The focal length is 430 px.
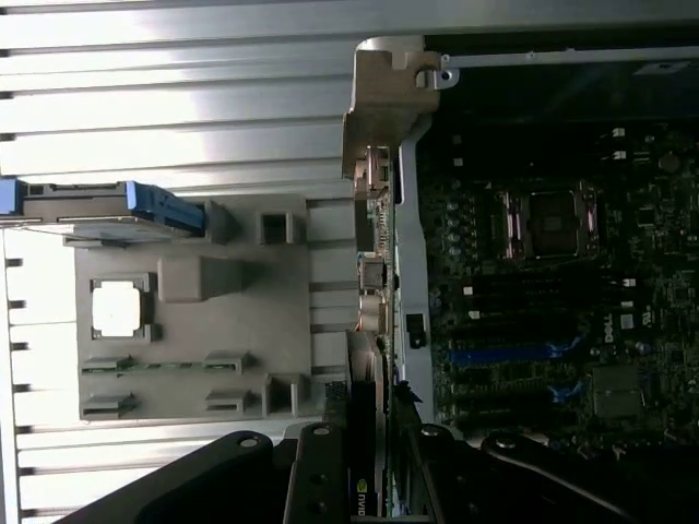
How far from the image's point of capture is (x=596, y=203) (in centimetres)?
39.5

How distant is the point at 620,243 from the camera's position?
0.40 metres

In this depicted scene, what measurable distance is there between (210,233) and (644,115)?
40.3 centimetres

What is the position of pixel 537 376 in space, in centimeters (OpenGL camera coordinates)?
(17.5, -10.1, -39.6)

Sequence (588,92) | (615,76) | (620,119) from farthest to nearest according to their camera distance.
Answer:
(620,119) → (588,92) → (615,76)

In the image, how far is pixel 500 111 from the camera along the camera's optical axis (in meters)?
0.35

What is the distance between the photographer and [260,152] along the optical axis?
0.41 metres

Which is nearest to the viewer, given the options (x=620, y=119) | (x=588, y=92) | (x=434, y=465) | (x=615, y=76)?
(x=434, y=465)

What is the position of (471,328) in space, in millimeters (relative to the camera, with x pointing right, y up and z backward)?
(112, -56, -394)

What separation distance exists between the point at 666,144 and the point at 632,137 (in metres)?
0.03

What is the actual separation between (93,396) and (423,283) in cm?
34.1

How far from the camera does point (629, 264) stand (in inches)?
15.68

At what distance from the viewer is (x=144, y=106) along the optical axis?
41.1cm

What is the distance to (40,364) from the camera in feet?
1.34

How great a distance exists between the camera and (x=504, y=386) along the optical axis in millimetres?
396

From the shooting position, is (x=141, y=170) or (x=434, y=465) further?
(x=141, y=170)

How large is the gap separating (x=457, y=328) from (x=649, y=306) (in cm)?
18.4

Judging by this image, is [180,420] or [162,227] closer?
[162,227]

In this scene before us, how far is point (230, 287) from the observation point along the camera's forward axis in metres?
0.36

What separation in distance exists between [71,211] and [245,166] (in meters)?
0.18

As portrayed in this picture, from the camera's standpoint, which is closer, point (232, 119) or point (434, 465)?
point (434, 465)

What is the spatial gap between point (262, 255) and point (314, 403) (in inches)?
5.82

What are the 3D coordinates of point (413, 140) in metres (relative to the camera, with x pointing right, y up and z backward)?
(0.039, 0.077, -0.259)
